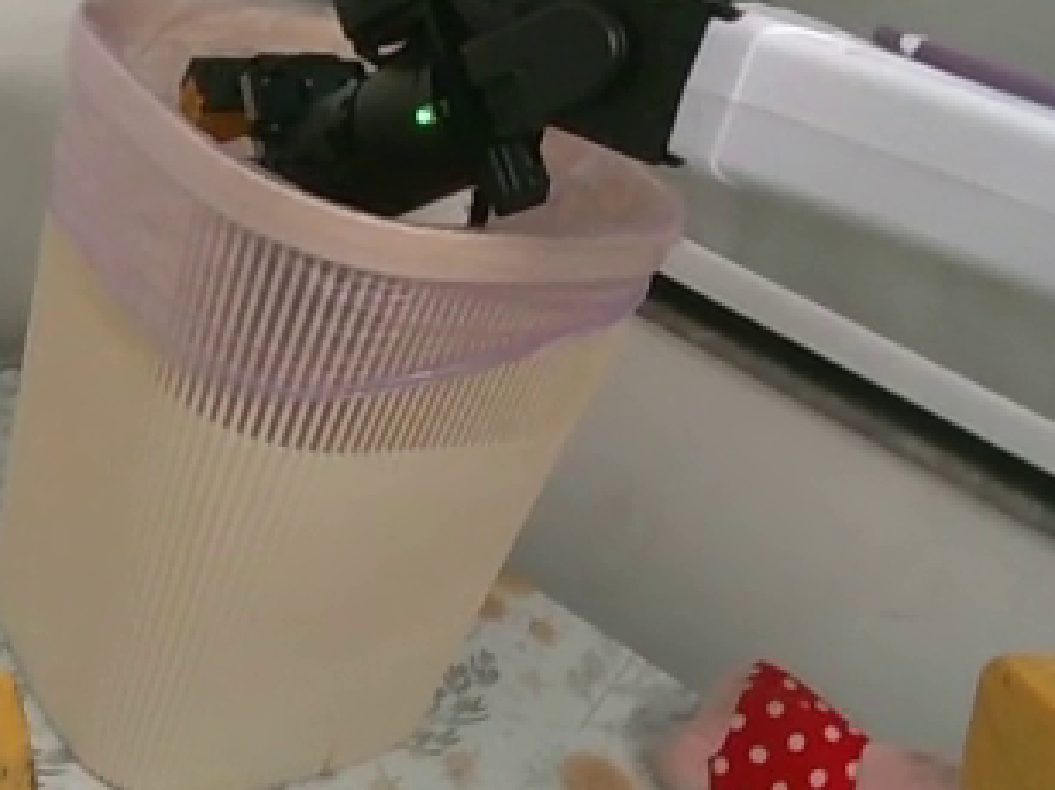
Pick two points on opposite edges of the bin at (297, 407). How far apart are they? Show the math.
Real span ≈ 23.8 cm
Edge pixels: (32, 306), (510, 540)
Apparent span = sqrt((510 - 32)^2 + (540 - 306)^2) = 532 px
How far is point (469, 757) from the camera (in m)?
0.681
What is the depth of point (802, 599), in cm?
90.0
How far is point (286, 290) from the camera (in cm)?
48.2
